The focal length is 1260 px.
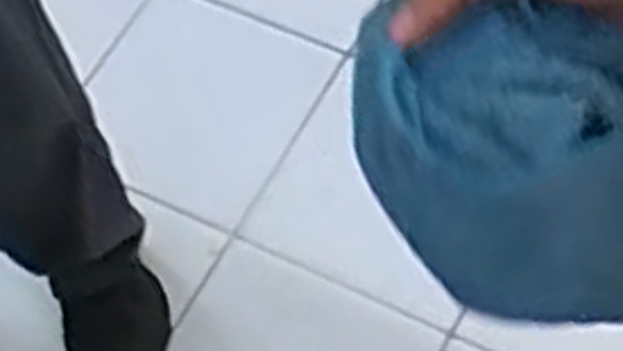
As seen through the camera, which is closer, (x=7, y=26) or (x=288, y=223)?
(x=7, y=26)

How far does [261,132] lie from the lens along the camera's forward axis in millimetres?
1682

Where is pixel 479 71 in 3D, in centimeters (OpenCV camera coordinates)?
(6.1, -3.8, 45.9)

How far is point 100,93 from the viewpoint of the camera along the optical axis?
1707 millimetres

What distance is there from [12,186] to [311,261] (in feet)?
1.462

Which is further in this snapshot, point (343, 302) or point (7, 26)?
point (343, 302)

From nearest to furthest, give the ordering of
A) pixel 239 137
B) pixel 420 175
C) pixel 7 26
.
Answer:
pixel 420 175, pixel 7 26, pixel 239 137

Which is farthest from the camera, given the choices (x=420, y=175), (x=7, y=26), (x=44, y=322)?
(x=44, y=322)

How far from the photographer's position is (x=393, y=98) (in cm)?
44.6

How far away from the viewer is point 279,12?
1.794m

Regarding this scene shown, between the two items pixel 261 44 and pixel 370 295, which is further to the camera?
pixel 261 44

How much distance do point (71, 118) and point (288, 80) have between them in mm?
544

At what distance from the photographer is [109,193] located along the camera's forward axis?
52.15 inches

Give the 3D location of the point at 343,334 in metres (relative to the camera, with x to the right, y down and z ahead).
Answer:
(0.039, 0.193, 1.525)

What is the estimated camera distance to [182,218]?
1.602m

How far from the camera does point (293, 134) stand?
166.3 centimetres

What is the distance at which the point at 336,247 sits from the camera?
1587 mm

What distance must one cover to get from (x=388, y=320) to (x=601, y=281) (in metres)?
1.033

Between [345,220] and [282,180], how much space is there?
0.322 feet

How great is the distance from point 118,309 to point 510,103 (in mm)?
1128

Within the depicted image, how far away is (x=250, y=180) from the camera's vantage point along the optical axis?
1.634 meters

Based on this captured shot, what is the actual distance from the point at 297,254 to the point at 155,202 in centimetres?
19.5

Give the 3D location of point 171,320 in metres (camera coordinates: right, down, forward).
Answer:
(-0.171, 0.177, 1.531)
